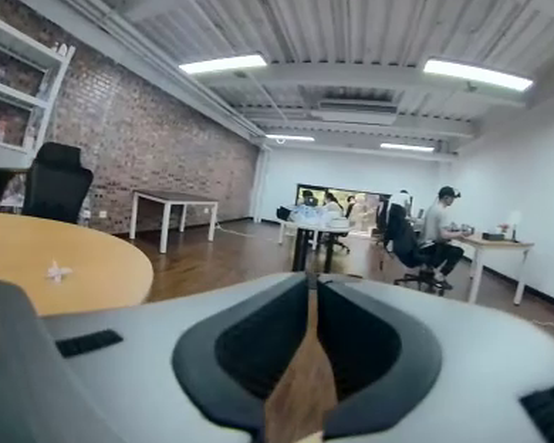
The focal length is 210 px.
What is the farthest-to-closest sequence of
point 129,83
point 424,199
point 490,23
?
point 424,199 > point 129,83 > point 490,23

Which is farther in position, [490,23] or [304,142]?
[304,142]

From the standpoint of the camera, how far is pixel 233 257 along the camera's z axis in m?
3.196

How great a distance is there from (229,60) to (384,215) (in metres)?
4.646

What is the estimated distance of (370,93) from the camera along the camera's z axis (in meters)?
2.932

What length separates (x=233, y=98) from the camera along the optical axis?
4128 millimetres

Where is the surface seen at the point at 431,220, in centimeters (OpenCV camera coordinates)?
(179.9, 6.9, 217.9)

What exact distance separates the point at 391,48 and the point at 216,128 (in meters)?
3.738

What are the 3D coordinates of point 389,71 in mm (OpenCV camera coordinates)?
(1427, -1885, 2063)

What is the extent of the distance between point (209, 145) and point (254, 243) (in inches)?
87.81

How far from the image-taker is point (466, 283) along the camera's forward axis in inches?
95.46

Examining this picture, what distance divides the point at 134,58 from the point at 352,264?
4.433m

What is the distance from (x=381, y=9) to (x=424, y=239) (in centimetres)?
260.7

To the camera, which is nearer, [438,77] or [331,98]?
[438,77]

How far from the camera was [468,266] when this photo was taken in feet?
10.272

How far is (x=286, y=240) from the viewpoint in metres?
4.710

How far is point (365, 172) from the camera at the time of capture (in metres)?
4.770

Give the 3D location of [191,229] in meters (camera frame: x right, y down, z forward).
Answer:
(-1.700, 0.191, 4.292)

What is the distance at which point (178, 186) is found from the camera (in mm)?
3797

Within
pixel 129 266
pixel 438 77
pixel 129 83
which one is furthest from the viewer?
pixel 129 83

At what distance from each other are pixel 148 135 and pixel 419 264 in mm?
4099

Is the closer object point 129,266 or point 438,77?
point 129,266

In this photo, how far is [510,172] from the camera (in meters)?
2.082
